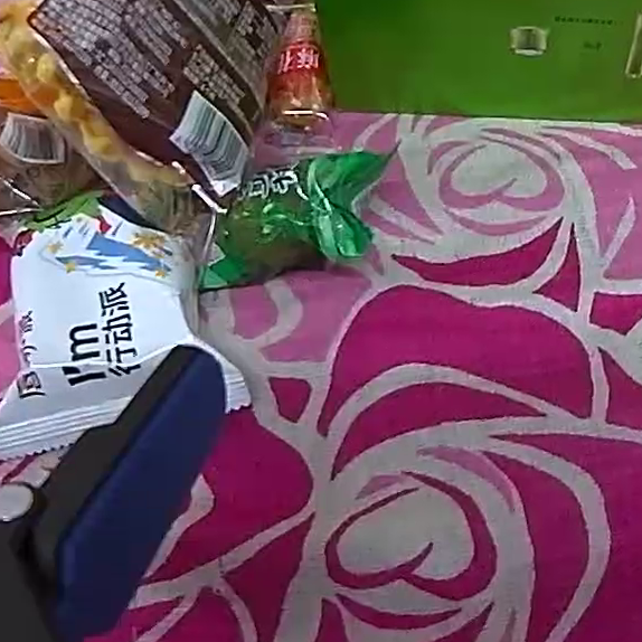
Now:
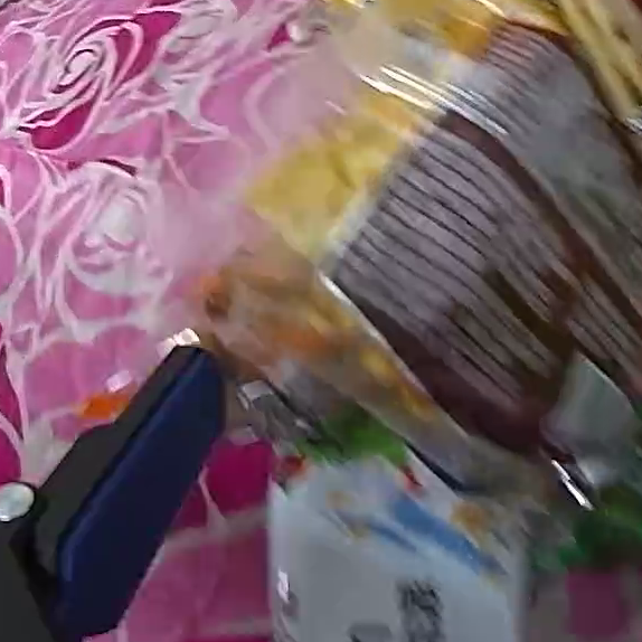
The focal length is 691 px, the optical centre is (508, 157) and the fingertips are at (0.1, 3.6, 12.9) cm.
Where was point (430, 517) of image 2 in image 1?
[117, 244]
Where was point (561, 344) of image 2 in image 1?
[179, 81]
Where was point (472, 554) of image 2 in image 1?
[148, 262]
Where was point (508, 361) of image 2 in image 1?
[139, 81]
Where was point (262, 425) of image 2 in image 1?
[3, 220]
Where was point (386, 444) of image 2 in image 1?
[84, 205]
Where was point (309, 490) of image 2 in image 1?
[34, 248]
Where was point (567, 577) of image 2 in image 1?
[228, 294]
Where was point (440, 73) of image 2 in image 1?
out of view
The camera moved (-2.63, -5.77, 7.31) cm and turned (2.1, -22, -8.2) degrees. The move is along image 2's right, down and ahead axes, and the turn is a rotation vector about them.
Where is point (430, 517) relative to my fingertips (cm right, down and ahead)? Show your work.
Match in image 1: (117, 244)
Lens distortion: too large to triangulate
Depth: about 13.5 cm
Right of the camera: about -1.7 cm
Down from the camera: about 7.8 cm
Offset = (right, down, depth) - fingertips = (-1.7, 7.8, 13.5) - (0.1, 3.6, 12.9) = (-1.8, 4.2, 0.6) cm
If I closed now, would that point be between the fingertips? no
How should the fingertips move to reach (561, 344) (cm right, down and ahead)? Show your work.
Match in image 1: (179, 81)
Lens distortion: too large to triangulate
Depth: about 12.6 cm
Right of the camera = (x - centre x) * depth / focal length = (561 - 508) * 12.6 / 691 = 1.0 cm
Down from the camera = (y - centre y) * depth / focal length = (344 - 157) * 12.6 / 691 = 3.4 cm
Offset = (right, down, depth) - fingertips = (1.0, 3.4, 12.6) - (0.1, 3.6, 12.9) = (0.9, -0.2, -0.3) cm
If I closed now, would that point be between the fingertips? yes
